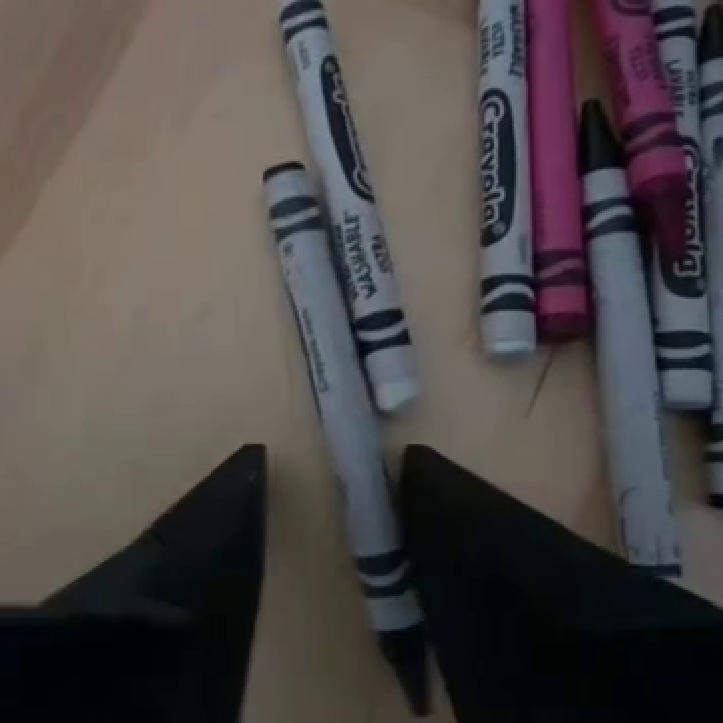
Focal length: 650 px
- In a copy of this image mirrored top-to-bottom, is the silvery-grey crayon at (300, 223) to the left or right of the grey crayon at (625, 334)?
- Left
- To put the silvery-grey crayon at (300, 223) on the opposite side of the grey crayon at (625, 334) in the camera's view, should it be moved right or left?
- Right
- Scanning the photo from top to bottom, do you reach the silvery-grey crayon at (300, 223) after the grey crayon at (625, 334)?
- No
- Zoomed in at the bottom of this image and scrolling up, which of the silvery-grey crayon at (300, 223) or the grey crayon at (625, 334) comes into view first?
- The grey crayon
